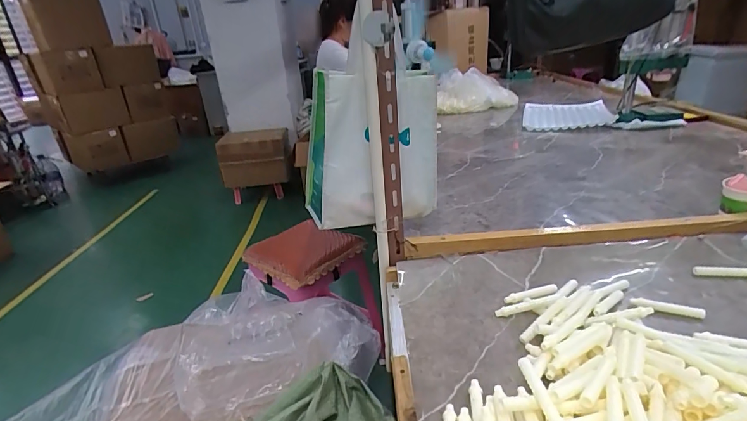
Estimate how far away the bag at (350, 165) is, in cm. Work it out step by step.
Opposite edges: (355, 74), (355, 227)
Actual size ~ 26.9 cm
Apparent size = 227 - 74 = 153 px
Focal length ~ 410 px
Depth = focal length * actual size / apparent size = 410 * 26.9 / 153 = 72.1 cm
